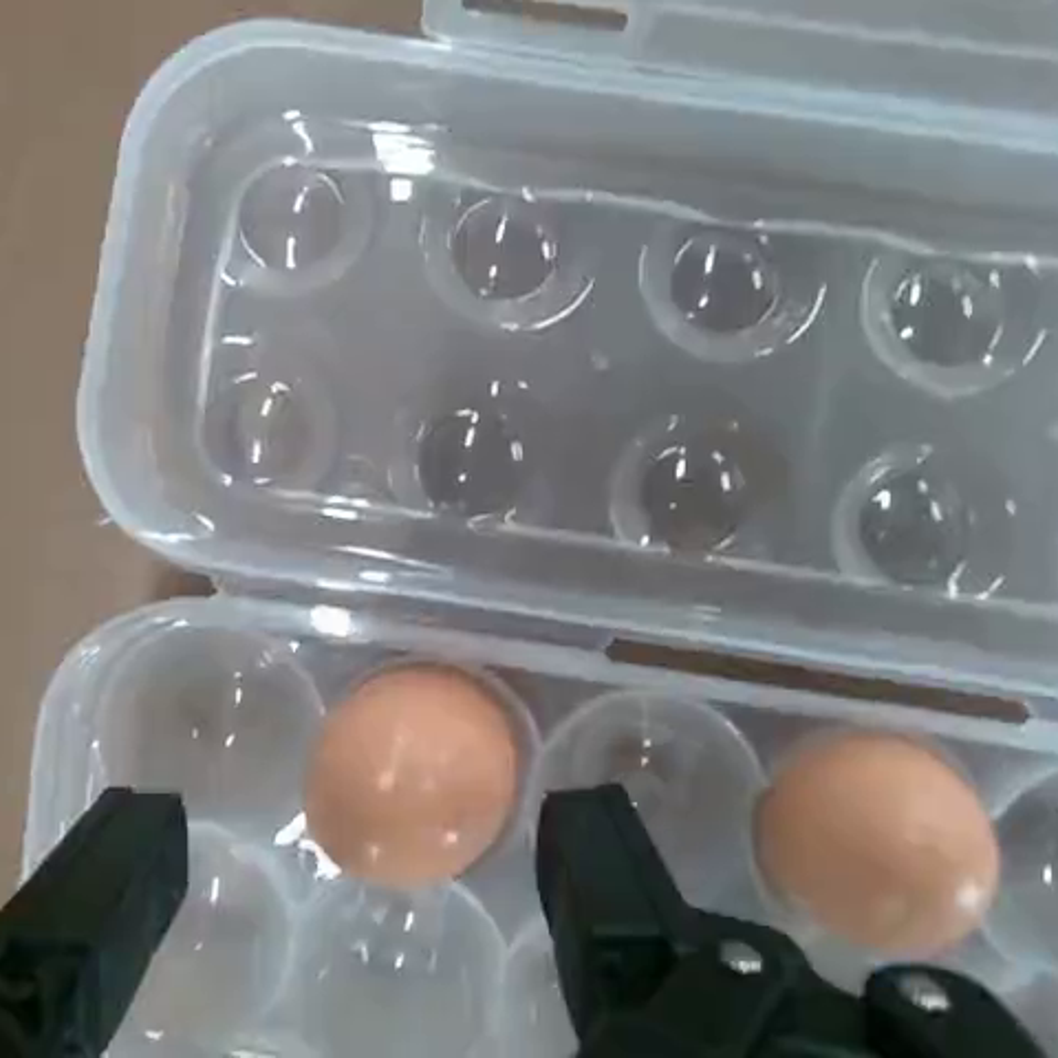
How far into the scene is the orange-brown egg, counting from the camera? 16.2 centimeters.
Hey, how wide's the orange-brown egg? 4.5 centimeters.
